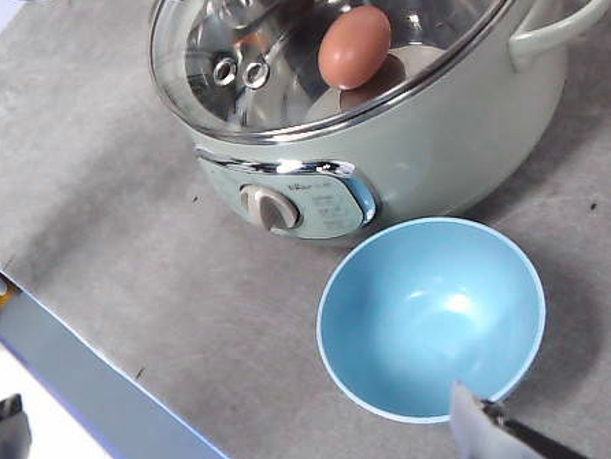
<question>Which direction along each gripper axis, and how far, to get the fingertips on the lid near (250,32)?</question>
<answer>3 millimeters right; 85 millimeters up; 364 millimeters forward</answer>
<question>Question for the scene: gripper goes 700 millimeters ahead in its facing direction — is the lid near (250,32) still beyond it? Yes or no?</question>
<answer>no</answer>
